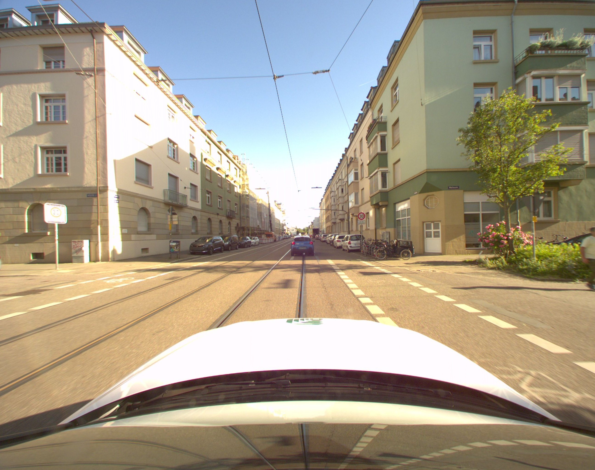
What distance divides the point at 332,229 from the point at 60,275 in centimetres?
5512

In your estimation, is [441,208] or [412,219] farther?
[412,219]

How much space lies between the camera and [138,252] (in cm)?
1642

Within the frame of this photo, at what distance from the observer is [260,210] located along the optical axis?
58.4 metres

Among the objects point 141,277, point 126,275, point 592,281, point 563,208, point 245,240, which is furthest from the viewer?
point 245,240

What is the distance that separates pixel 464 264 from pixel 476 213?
815cm

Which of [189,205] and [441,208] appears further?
[189,205]

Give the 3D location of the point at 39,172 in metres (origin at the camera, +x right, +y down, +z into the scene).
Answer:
(-16.57, -3.80, 14.06)

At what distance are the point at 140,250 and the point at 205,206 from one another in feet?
39.3

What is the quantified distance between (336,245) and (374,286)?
19.7m

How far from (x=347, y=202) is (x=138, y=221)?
101ft

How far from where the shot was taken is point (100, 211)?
13988mm

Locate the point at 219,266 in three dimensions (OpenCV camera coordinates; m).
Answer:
(-4.19, 1.63, 11.31)

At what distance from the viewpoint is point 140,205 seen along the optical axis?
16.8 metres

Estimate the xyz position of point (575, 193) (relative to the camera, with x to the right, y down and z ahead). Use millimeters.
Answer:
(16683, -2411, 13543)

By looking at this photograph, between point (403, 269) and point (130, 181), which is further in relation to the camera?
point (130, 181)

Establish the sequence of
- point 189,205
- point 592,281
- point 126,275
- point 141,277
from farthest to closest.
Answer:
point 189,205, point 126,275, point 141,277, point 592,281

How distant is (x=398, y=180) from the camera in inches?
721

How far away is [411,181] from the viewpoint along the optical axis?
1580cm

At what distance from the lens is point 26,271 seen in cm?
1109

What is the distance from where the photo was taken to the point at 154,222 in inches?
721

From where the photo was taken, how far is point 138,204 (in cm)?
1655

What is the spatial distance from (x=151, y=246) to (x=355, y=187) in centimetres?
2452
